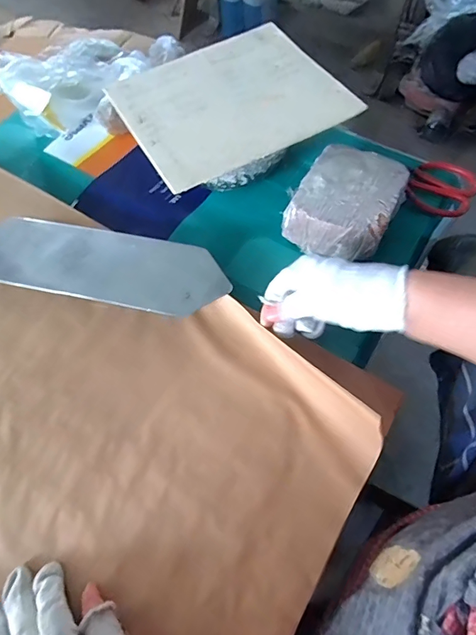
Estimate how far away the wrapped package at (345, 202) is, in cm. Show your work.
Opposite edges: (371, 152), (317, 255)
Physical size ≈ 14.8 cm
Size in pixels = √((371 - 317)² + (255 - 152)²) = 116 px
Focal length ≈ 410 px
Distance from the camera = focal length × physical size / size in pixels = 410 × 14.8 / 116 = 52.3 cm
